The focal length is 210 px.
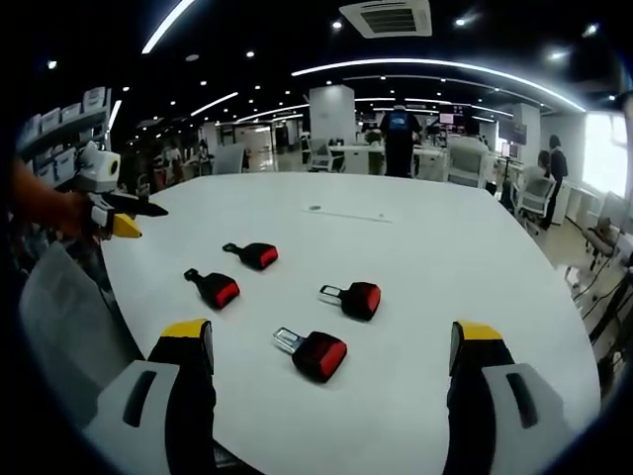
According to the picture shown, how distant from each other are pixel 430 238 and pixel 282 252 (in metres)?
0.355

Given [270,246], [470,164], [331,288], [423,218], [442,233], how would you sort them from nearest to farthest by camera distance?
[331,288]
[270,246]
[442,233]
[423,218]
[470,164]

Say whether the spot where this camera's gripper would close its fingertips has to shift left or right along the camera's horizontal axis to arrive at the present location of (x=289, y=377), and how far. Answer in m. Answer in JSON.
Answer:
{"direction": "left", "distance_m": 0.042}

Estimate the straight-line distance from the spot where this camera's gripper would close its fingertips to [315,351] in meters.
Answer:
0.102

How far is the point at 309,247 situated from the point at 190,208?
2.284 ft

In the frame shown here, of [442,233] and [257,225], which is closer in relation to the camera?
[442,233]

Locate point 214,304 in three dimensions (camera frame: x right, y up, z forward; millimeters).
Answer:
(-174, -112, 289)

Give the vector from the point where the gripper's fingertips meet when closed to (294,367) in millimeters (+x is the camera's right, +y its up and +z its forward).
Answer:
(-38, -94, 83)

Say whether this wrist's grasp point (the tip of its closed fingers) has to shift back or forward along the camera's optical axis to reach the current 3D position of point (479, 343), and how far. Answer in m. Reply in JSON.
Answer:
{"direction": "back", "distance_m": 0.054}

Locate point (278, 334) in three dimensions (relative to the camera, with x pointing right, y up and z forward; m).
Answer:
(-0.059, -0.133, 0.250)

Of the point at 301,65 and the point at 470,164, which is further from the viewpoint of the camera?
the point at 301,65

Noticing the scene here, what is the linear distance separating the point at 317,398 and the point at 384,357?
9.2 cm

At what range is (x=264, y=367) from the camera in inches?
8.12

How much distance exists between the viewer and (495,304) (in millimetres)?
249

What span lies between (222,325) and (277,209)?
500mm

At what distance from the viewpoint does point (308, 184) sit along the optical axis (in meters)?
1.014

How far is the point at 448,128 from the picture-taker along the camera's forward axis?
9.473 feet

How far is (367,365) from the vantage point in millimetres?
206

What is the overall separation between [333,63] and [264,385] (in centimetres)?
498.4

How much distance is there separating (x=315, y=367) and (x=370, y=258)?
261 millimetres

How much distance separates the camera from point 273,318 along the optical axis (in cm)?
28.2

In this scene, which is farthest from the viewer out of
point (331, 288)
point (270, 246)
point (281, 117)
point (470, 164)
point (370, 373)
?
point (281, 117)

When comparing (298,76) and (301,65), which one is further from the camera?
(298,76)

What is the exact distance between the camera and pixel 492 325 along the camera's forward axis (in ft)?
0.709

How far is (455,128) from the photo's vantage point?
2.768m

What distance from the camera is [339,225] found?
0.568 m

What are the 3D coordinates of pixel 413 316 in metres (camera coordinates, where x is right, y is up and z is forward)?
(0.131, -0.118, 0.266)
